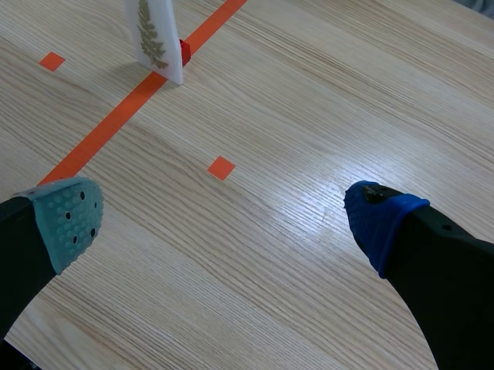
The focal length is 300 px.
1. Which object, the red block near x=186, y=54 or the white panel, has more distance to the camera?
Comparing the red block near x=186, y=54 with the white panel, the object at greater depth is the red block.
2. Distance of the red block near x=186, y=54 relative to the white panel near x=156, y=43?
The vector from the white panel near x=156, y=43 to the red block near x=186, y=54 has a length of 4.8 centimeters.
